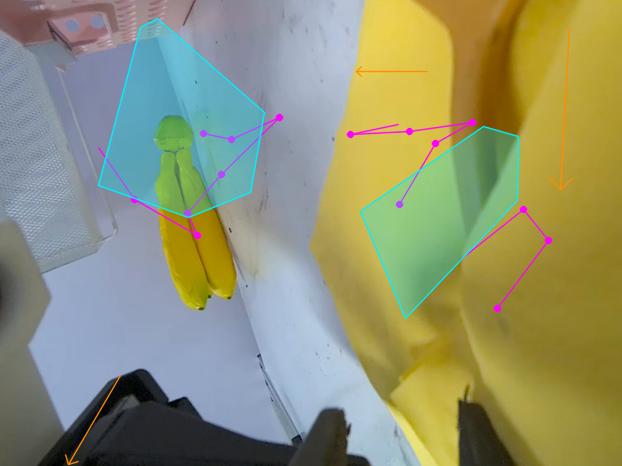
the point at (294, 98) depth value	15.2 centimeters.
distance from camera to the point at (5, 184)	53.1 centimeters.
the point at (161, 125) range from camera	52.4 centimeters.
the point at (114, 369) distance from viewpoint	68.0 centimeters.
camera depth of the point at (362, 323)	14.7 centimeters.
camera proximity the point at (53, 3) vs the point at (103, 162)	The point at (53, 3).
